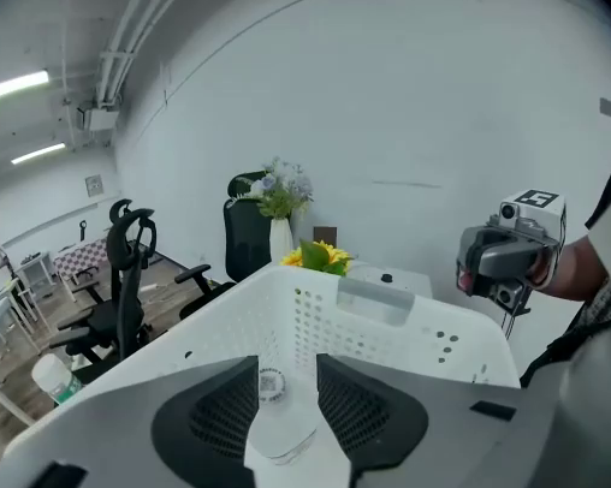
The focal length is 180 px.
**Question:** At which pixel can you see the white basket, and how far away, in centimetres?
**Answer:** (386, 325), 17.9 cm

